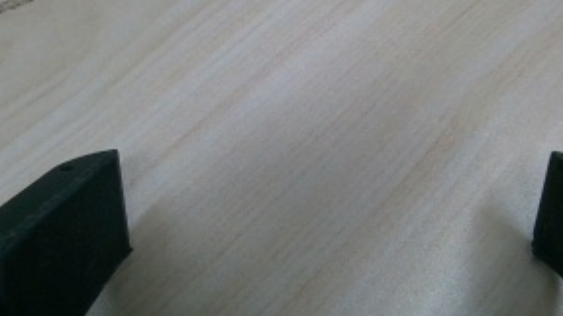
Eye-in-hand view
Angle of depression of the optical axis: 66°
